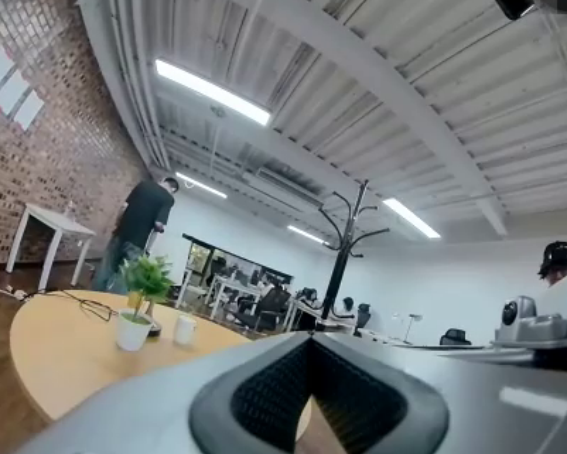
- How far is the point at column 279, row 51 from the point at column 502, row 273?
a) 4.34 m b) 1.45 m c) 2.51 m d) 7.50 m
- a
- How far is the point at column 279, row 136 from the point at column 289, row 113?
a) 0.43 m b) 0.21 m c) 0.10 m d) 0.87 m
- a
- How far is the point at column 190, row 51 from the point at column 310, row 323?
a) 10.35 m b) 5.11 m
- b
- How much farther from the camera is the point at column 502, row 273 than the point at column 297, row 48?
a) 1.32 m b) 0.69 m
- b
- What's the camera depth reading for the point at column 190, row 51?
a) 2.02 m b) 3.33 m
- a
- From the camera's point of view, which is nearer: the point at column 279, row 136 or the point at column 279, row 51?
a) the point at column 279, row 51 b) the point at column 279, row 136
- a
